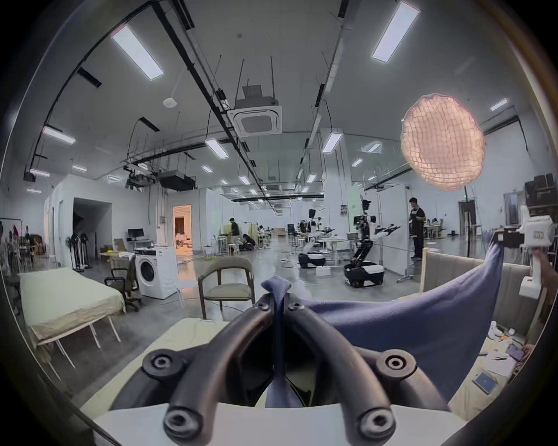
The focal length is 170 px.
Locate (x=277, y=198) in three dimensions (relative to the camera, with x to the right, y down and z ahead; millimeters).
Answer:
(-101, -1240, 8013)

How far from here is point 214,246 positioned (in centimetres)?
685.5

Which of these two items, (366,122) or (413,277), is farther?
(366,122)

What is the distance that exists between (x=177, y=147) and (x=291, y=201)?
6101 millimetres

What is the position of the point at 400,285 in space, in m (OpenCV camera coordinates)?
(2.090, 1.077, 2.217)

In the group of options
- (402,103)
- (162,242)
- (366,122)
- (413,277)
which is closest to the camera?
(413,277)

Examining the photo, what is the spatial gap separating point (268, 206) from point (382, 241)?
5765 millimetres

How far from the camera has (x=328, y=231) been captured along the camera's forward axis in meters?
4.185

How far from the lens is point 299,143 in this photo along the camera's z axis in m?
7.081

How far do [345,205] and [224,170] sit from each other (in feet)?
19.985

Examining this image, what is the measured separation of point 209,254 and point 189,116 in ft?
18.169

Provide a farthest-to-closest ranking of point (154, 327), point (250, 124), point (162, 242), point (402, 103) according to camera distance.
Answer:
point (162, 242) > point (402, 103) > point (250, 124) > point (154, 327)

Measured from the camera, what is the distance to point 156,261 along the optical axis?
209.6 cm

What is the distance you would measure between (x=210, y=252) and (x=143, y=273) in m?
4.398

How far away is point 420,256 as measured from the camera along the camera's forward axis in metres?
3.339

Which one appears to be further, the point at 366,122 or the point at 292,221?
the point at 292,221

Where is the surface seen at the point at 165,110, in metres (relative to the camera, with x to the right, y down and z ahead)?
(-3.925, -3.897, 3.893)

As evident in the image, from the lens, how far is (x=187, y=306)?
78.54 inches

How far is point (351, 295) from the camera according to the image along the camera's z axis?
226.2 cm

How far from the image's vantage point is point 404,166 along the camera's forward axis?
669.1 cm

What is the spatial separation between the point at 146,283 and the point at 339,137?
539.7 cm

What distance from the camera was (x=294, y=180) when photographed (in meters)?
8.372

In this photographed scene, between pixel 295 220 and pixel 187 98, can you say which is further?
pixel 295 220
